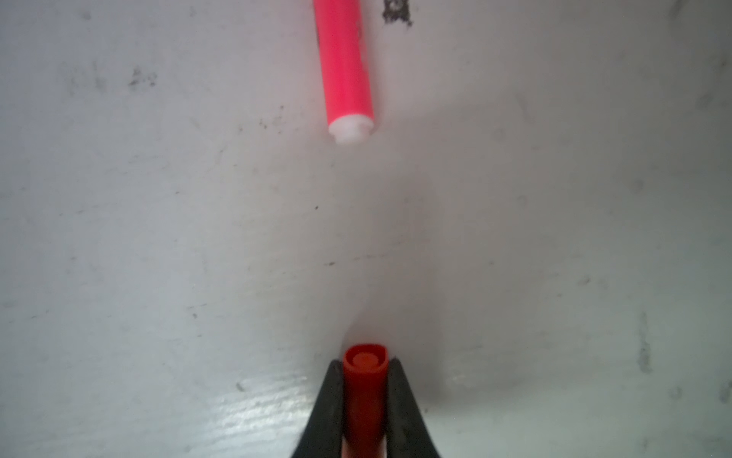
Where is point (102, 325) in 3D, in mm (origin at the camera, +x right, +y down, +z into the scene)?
(-100, 36, 98)

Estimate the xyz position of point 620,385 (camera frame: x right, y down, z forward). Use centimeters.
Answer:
(9.3, 5.5, 9.4)

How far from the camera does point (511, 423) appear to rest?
0.10m

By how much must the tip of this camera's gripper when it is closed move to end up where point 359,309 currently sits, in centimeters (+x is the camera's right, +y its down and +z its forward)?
(-0.1, -2.1, 0.2)

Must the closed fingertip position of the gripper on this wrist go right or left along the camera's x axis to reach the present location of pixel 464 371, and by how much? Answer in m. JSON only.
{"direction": "right", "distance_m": 0.038}

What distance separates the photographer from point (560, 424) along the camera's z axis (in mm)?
95

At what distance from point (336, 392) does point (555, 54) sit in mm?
127

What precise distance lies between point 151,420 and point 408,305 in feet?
0.35

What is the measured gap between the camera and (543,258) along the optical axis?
9.3 centimetres

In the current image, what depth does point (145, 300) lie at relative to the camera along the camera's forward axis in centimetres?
9.7

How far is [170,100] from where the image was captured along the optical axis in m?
0.09

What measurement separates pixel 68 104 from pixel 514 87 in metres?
0.16

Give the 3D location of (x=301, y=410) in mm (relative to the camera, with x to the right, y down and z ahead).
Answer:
(-25, 67, 99)

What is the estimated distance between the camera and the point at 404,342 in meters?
0.10

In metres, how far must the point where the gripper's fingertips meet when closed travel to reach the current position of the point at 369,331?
0.01

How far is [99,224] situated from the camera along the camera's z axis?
0.315 ft

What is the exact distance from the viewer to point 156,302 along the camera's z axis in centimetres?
9.7

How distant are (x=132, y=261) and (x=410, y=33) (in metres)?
0.13

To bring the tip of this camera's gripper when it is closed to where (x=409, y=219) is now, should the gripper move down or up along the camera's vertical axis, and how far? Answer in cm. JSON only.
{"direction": "up", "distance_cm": 5.2}

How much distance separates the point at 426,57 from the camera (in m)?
0.09

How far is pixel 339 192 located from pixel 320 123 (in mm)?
24

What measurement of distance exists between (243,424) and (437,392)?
0.247 ft
